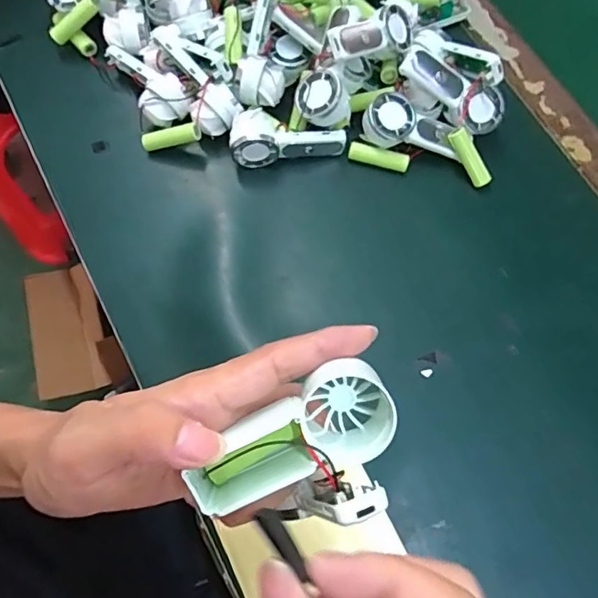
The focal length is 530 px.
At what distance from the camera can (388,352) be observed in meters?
0.401

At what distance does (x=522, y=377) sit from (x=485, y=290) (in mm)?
71

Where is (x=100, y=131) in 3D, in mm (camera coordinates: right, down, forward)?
(-180, -152, 484)

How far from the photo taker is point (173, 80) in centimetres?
43.8

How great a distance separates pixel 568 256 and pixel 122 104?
405 millimetres

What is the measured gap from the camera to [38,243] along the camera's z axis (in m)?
1.212

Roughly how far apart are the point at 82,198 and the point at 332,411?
332mm

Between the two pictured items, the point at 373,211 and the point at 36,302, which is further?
the point at 36,302

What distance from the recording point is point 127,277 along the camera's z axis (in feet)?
1.404

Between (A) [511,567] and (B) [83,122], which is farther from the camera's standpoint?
(B) [83,122]

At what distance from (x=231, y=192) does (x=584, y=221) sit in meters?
0.293

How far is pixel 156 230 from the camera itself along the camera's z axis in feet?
1.437

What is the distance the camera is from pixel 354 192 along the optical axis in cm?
44.4

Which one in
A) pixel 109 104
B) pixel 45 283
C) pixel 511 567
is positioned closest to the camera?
pixel 511 567

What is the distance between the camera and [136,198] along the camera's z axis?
454mm

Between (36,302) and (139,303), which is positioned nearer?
(139,303)

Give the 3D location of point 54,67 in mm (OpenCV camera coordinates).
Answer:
(-231, -219, 504)

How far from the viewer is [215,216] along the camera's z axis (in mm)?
436

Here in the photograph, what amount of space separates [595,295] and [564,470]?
0.463 feet

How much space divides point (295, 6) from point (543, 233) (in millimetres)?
275

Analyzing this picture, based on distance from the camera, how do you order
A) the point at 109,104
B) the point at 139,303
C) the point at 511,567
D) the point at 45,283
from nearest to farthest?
the point at 511,567 < the point at 139,303 < the point at 109,104 < the point at 45,283

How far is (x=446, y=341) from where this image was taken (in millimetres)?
405

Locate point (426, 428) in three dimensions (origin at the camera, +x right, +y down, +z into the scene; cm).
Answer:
(9.3, 9.4, 39.1)
